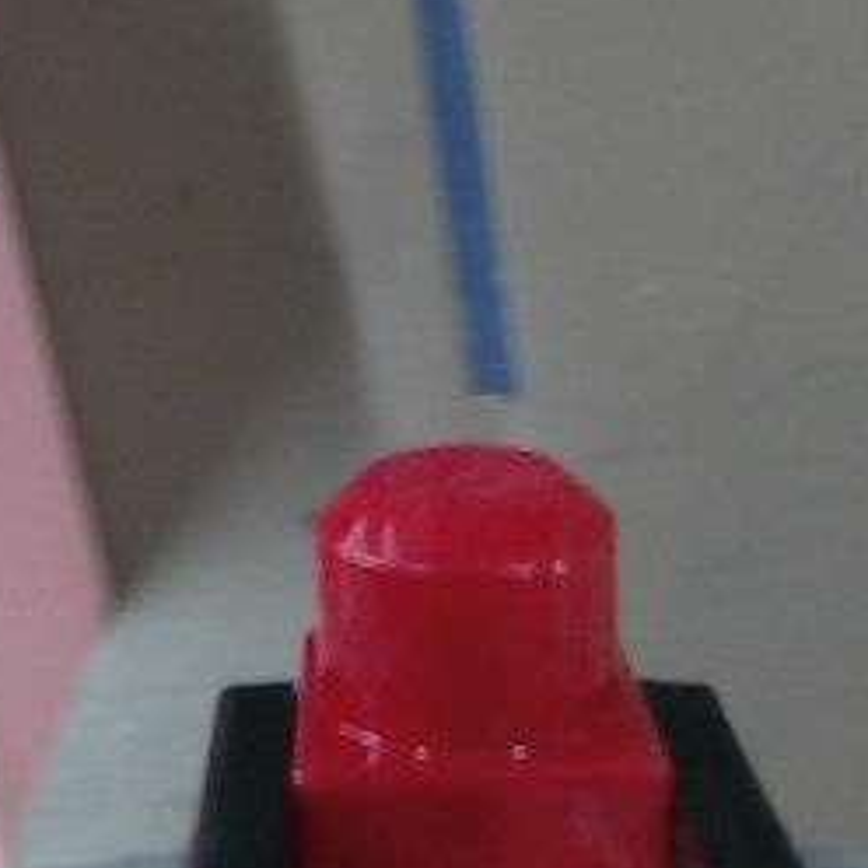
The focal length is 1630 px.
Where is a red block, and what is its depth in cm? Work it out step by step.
Pixel: (484, 775)
Edges: (299, 740), (656, 740)
Size in the image = 656 − 299 = 357 px
True size ≈ 3.0 cm
Depth = focal length × true size / size in the image = 1630 × 3.0 / 357 = 13.7 cm
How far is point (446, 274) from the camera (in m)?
0.324
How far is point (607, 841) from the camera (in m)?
0.131
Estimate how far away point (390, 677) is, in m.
0.137
